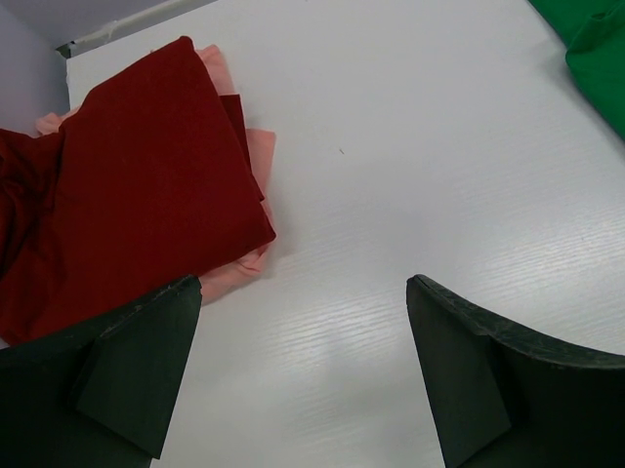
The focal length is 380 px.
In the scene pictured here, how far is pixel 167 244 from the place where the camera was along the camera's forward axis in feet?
0.984

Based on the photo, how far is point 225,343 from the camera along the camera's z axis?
1.090ft

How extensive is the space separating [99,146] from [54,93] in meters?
0.196

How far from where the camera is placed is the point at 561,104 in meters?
0.338

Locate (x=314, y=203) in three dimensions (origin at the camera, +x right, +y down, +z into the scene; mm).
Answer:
(0, -33, 354)

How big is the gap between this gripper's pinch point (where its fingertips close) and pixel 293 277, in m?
0.190

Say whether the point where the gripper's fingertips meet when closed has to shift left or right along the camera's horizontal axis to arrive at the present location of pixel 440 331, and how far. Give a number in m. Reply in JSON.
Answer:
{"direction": "right", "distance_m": 0.042}

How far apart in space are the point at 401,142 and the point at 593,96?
164 mm

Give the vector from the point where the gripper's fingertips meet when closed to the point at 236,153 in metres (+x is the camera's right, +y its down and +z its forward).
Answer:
(-0.057, -0.085, 0.157)

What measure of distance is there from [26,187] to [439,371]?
0.383 m

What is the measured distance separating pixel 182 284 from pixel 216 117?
0.220 meters

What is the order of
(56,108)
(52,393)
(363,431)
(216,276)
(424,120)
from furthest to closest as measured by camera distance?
(56,108), (424,120), (216,276), (363,431), (52,393)

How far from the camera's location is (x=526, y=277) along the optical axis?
0.304 meters

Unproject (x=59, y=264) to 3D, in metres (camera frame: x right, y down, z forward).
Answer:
(-0.223, 0.022, 0.329)

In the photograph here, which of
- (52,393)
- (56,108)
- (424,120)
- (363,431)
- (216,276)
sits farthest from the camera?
(56,108)

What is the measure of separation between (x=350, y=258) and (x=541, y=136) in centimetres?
20.1

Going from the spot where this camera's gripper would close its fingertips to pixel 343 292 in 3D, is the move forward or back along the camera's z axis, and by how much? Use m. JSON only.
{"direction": "forward", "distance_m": 0.177}

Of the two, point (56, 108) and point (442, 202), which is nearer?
point (442, 202)

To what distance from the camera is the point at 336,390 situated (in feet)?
1.004

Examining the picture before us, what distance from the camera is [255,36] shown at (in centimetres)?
42.2

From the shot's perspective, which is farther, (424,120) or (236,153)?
(424,120)

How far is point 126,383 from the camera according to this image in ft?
0.308

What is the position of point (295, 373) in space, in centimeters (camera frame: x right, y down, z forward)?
(-1.6, 11.1, 31.5)

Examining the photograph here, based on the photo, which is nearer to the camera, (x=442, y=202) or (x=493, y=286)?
(x=493, y=286)

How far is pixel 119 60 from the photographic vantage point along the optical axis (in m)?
0.448

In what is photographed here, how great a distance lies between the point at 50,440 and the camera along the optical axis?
0.069m

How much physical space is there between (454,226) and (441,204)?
23mm
